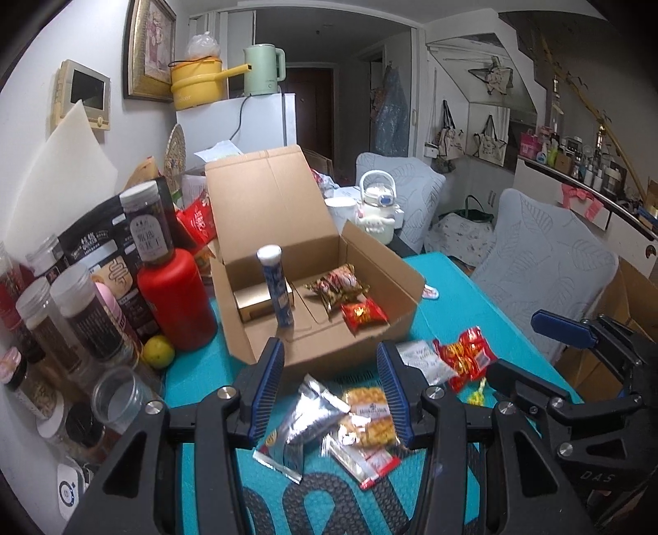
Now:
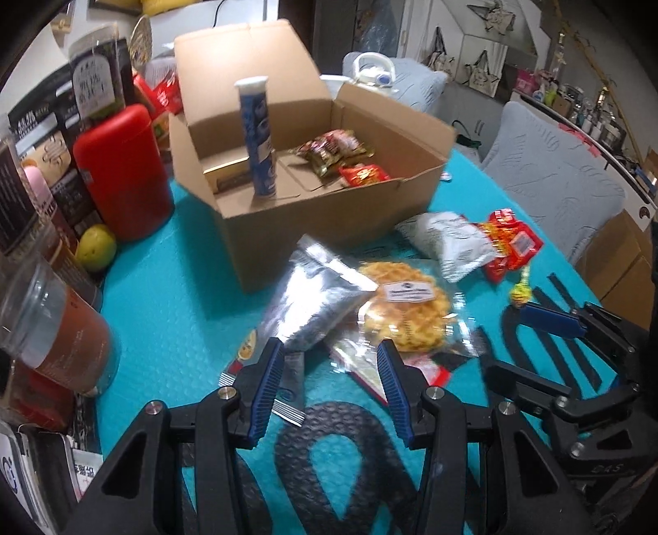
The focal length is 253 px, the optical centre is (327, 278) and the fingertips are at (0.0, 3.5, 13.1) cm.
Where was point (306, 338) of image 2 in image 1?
[304, 437]
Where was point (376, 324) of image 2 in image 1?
[348, 430]
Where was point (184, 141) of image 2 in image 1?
[223, 284]
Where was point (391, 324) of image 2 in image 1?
[357, 431]
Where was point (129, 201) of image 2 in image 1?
[185, 325]
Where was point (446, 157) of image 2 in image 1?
[418, 300]
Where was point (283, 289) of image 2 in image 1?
[293, 409]
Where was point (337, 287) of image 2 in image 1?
[325, 409]
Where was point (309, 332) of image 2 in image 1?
[306, 434]
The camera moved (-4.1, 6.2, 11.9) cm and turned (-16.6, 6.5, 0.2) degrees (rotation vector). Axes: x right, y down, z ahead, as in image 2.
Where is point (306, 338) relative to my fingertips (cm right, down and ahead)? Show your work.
In image 1: (304, 437)
Lens distortion: too large to triangulate
Estimated depth ≈ 15.0 cm
Right of the camera = (x - centre x) * depth / focal length = (306 - 327) * 15.0 / 253 = -1.2 cm
Down from the camera = (y - centre y) * depth / focal length = (338 - 278) * 15.0 / 253 = 3.6 cm
Offset = (right, down, depth) - fingertips = (-1.2, 3.6, 15.0) - (0.0, 3.5, 13.1) = (-1.2, 0.1, 1.9) cm
Is that point where the fingertips would close? no
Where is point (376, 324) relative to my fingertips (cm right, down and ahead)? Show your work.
In image 1: (348, 430)
Lens distortion: large, but it mostly cancels out here
Corrected for the turn = (348, 430) rotated by (16.6, -6.5, -0.2) degrees = (319, 343)
Parallax in x = 319 - 376 = -57 px
Pixels from centre = 319 - 327 = -8 px
Depth = (focal length * move right - pixels from centre * move ahead) / parallax = (253 * (-4.1) - (-8) * 11.9) / (-57) = (-1037.3 - (-95.2)) / (-57) = -942.1 / (-57) = 16.5 cm
Right of the camera = (x - centre x) * depth / focal length = (376 - 327) * 16.5 / 253 = 3.2 cm
Down from the camera = (y - centre y) * depth / focal length = (324 - 278) * 16.5 / 253 = 3.0 cm
Offset = (right, down, depth) - fingertips = (3.2, 3.0, 16.5) - (0.0, 3.5, 13.1) = (3.2, -0.5, 3.4) cm
Is that point where the fingertips would close? no
